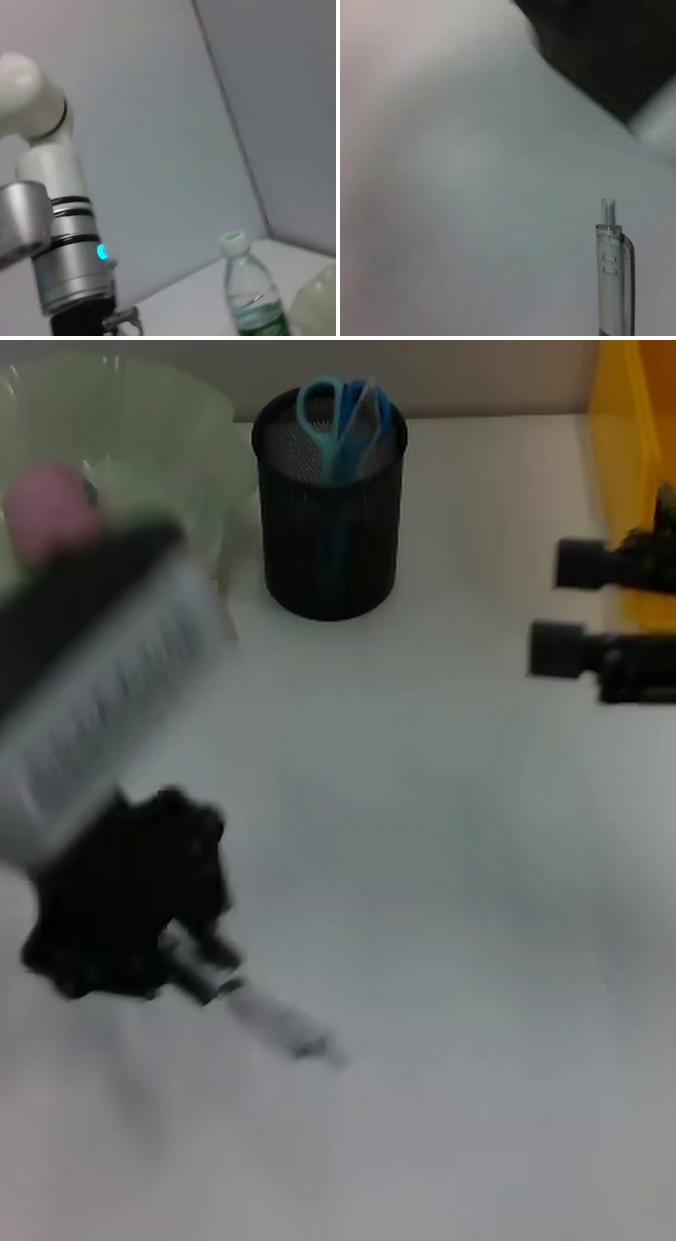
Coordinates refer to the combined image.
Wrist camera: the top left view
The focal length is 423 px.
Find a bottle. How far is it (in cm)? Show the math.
Pixel: (251, 296)
Edges: (225, 293), (272, 280)
Size in pixels = √((272 − 225)² + (293 − 280)²) = 49 px
Actual size ≈ 5.3 cm
Depth = focal length × actual size ÷ size in pixels = 423 × 5.3 ÷ 49 = 45.8 cm
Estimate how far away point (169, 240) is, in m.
0.89
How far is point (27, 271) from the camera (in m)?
0.81
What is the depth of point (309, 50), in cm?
61.3
